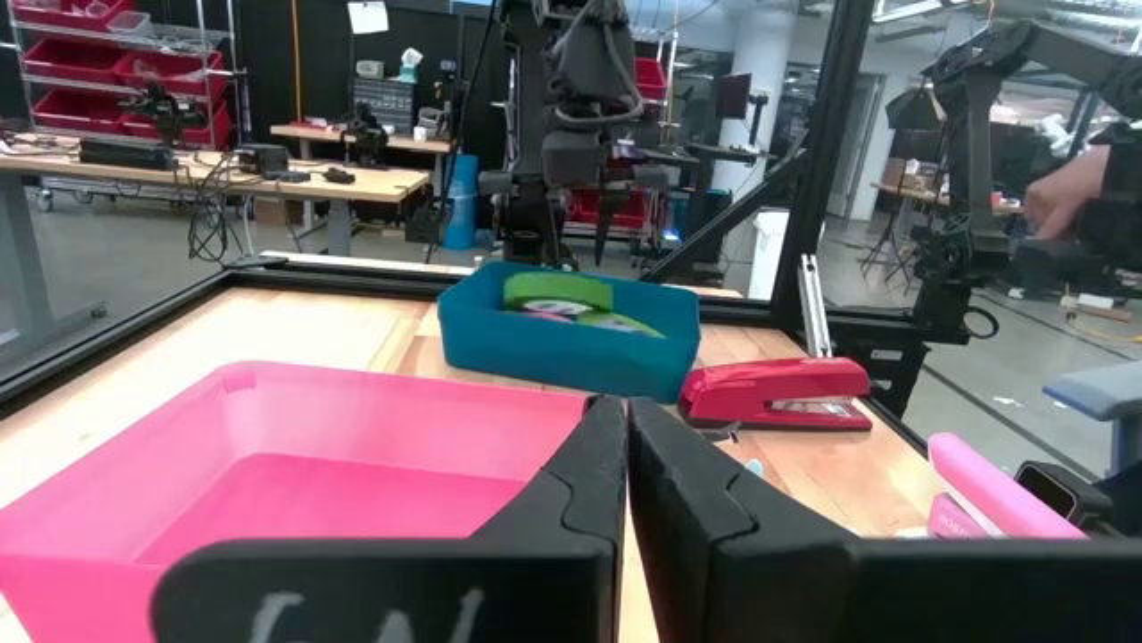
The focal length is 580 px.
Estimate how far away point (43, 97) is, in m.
3.522
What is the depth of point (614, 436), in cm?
8.6
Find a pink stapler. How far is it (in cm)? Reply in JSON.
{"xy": [782, 393], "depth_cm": 50.6}
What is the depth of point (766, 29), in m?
4.035
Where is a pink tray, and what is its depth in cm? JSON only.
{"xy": [291, 452], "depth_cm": 40.3}
